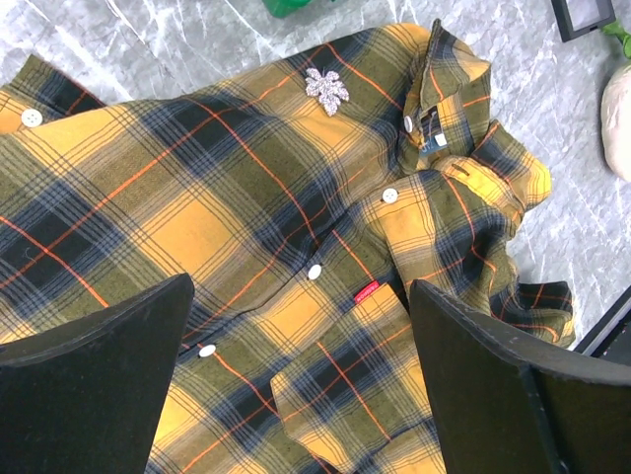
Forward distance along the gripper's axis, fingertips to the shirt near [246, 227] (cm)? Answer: 9.1 cm more.
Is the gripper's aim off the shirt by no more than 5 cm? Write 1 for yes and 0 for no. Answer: 0
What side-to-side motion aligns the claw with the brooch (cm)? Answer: 1.3 cm to the right.
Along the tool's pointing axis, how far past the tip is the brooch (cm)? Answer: Roughly 21.2 cm ahead of the tips.
